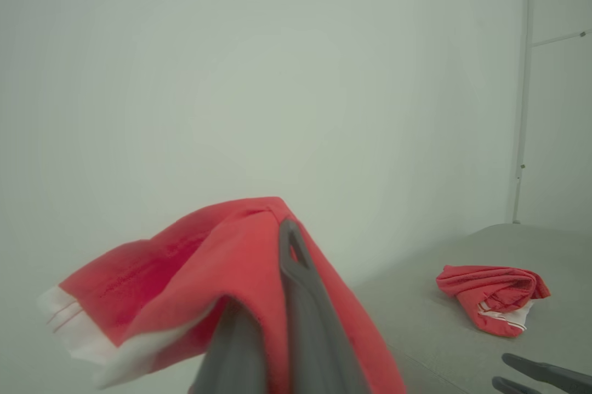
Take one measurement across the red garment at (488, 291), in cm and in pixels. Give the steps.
True span ≈ 11.9 cm
Endpoints: (470, 316), (507, 267)
Span in pixels = √((507 - 470)² + (316 - 267)²) = 61 px
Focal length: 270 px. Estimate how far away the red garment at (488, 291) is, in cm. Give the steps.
Depth = focal length · true span / span in pixels = 270 · 11.9 / 61 = 52.7 cm
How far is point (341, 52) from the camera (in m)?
0.704
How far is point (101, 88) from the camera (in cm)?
44.8
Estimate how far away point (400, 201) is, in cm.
96.7
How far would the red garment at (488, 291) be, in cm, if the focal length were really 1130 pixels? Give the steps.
Depth = focal length · true span / span in pixels = 1130 · 11.9 / 61 = 220.4 cm
